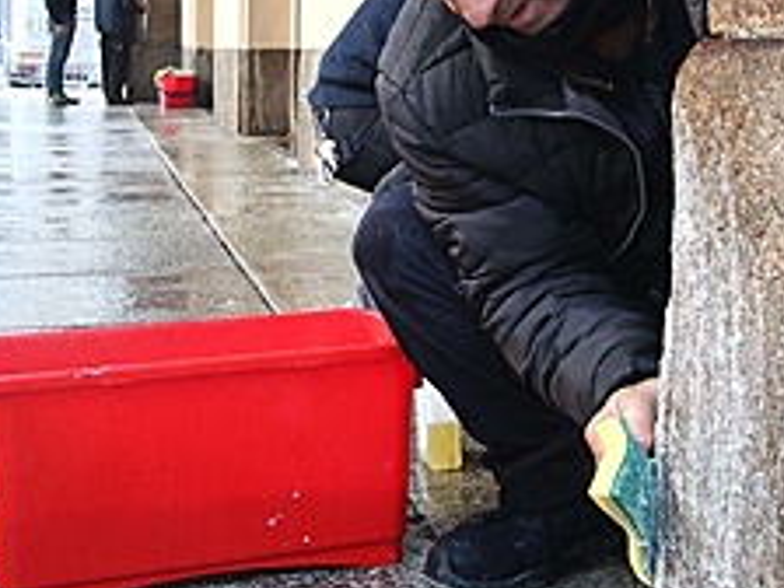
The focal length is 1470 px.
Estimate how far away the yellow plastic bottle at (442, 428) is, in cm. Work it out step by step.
Edges: (429, 383), (433, 472)
Physical span ≈ 16.9 cm
Span in pixels = √((433 − 429)² + (472 − 383)²) = 89 px
Distance from the camera = focal length × physical span / span in pixels = 1470 × 16.9 / 89 = 279.1 cm
